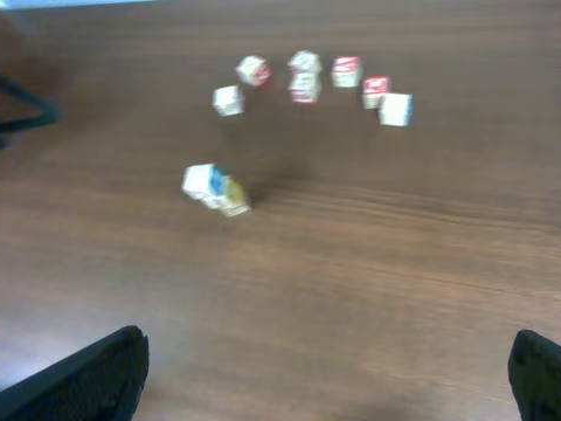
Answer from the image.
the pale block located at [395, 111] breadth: 4 cm
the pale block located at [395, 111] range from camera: 50 cm
